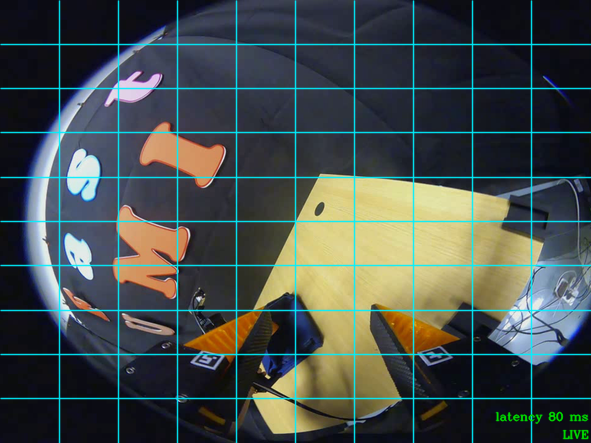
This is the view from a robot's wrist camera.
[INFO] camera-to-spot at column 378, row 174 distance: 71 cm.
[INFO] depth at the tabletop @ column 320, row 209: 69 cm.
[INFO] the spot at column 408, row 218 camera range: 35 cm.
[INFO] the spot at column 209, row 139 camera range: 50 cm.
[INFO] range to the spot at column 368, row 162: 66 cm.
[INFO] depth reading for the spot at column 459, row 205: 26 cm.
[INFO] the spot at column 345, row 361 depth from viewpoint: 31 cm.
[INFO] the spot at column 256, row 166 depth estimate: 61 cm.
